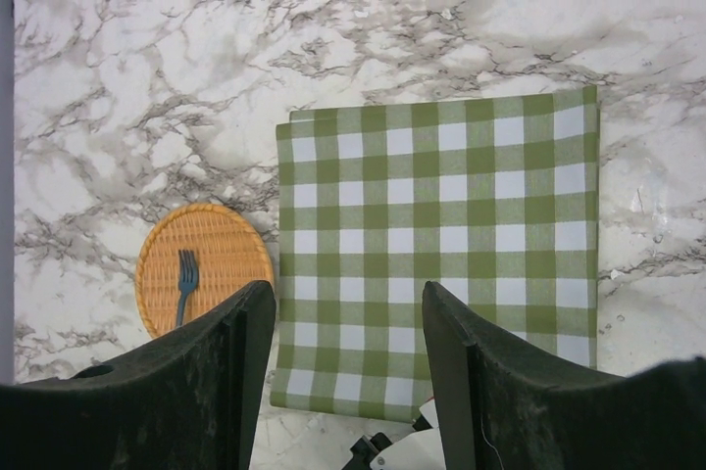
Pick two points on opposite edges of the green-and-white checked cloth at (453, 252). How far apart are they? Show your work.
Actual span: about 29.6 cm
Opposite edges: (280, 251), (596, 254)
Span in the image = sqrt((596 - 280)^2 + (254 - 251)^2) = 316 px
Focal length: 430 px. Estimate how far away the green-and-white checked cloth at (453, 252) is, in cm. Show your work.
Depth = focal length * actual span / span in the image = 430 * 29.6 / 316 = 40.3 cm
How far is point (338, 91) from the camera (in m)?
0.435
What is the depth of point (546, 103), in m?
0.369
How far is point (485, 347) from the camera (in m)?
0.086
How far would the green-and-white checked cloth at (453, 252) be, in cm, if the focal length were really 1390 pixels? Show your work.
Depth = focal length * actual span / span in the image = 1390 * 29.6 / 316 = 130.2 cm
